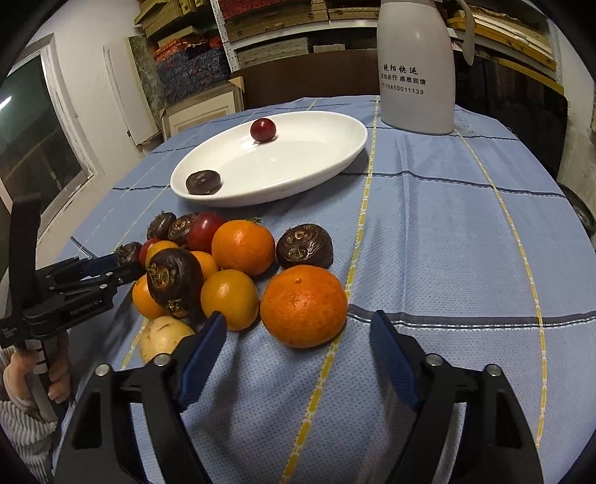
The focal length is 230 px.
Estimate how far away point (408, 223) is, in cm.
17.6
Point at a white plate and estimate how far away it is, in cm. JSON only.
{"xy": [313, 145], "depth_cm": 29.5}
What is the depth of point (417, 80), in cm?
23.4
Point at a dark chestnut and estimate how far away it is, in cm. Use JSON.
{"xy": [305, 244], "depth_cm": 15.2}
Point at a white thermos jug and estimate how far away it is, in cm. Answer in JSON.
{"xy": [419, 81], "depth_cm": 23.3}
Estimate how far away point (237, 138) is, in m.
0.343
